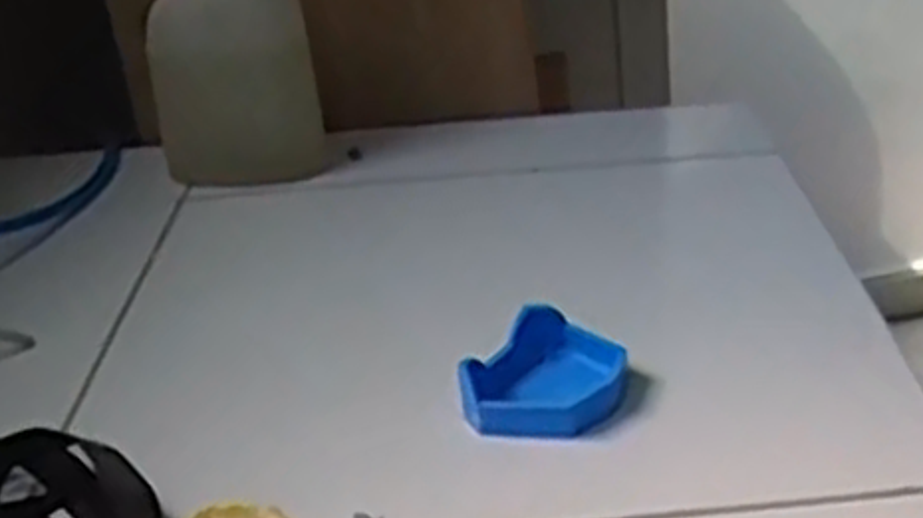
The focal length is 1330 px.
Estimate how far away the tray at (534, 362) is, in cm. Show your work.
Endpoints: (458, 370), (628, 370)
True size ≈ 8.0 cm
Size in the image = 628 − 458 = 170 px
Depth = focal length × true size ÷ size in the image = 1330 × 8.0 ÷ 170 = 62.6 cm
